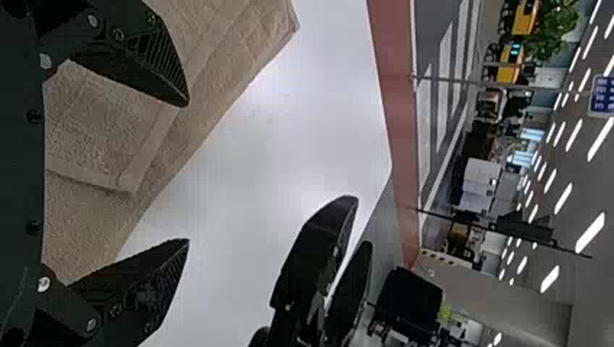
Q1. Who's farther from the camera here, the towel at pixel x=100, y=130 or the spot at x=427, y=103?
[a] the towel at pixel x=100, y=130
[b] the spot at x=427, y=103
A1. b

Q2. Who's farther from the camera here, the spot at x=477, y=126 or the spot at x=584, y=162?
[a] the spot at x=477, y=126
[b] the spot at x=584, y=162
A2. a

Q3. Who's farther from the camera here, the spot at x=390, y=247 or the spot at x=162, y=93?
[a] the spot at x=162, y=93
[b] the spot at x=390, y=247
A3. b

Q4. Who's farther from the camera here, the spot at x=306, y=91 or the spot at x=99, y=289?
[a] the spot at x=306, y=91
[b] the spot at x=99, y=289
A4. a

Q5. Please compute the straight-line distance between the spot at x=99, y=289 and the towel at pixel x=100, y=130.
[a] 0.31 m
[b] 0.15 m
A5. b

